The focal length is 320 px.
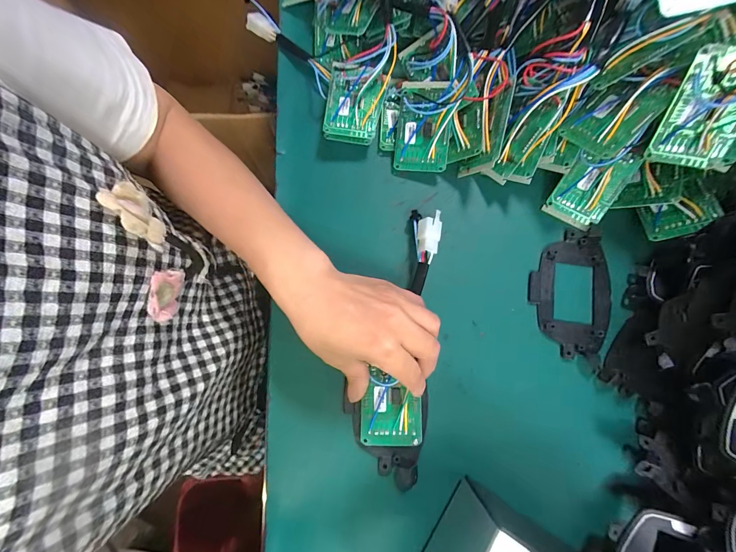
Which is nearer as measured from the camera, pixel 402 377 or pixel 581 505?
pixel 402 377

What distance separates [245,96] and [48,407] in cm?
95.8

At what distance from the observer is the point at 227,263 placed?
1.102 feet

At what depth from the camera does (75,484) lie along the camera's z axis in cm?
16.8

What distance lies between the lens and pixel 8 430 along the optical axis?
14.8 centimetres

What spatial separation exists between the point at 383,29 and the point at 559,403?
37.6 centimetres

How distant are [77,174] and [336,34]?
0.881 feet

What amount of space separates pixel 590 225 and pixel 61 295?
1.270ft

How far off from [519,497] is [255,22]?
0.516 m

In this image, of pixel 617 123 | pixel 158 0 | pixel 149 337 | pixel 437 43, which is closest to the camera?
pixel 149 337

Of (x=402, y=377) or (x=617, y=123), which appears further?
(x=617, y=123)

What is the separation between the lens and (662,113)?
243mm

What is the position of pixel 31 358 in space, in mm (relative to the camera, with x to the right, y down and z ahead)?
(-156, 38, 150)

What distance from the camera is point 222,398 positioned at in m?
0.302

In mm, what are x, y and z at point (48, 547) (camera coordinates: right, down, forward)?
(-162, 138, 164)

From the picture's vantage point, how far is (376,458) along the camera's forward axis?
0.267m

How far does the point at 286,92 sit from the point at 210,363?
282 millimetres

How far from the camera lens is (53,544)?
0.166 m

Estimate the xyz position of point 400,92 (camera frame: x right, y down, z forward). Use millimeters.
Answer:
(32, -176, 311)

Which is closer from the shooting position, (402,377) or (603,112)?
(402,377)

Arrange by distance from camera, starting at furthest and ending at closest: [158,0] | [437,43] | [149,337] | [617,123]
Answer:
1. [158,0]
2. [437,43]
3. [617,123]
4. [149,337]

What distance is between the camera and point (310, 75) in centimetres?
33.4

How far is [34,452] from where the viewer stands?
156 mm
